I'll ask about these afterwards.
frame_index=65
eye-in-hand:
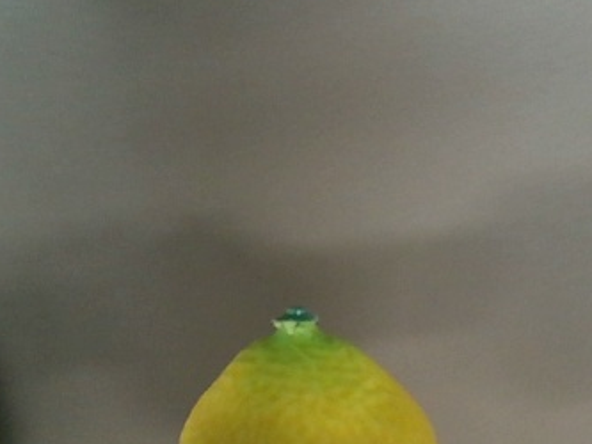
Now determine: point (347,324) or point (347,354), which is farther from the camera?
Point (347,324)

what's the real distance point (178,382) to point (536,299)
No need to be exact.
14 centimeters

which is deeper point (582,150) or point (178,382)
Point (178,382)

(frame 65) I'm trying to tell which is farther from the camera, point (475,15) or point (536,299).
Point (536,299)

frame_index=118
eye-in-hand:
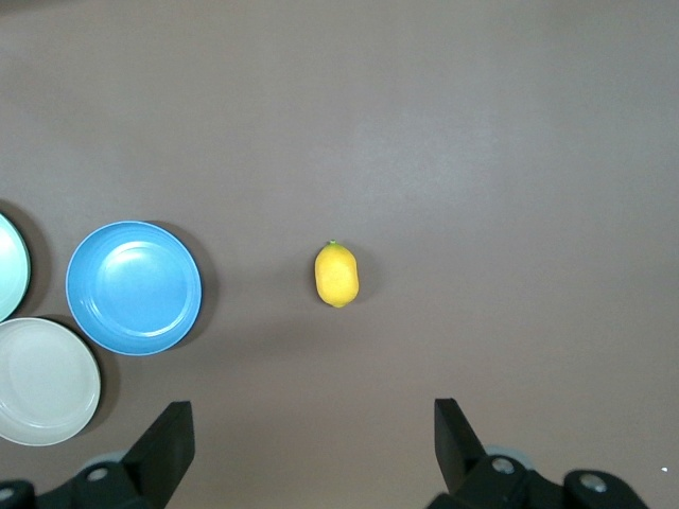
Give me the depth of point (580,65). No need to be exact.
58 centimeters

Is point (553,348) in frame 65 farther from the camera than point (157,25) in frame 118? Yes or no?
No

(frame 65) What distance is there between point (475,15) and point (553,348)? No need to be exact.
12 centimeters

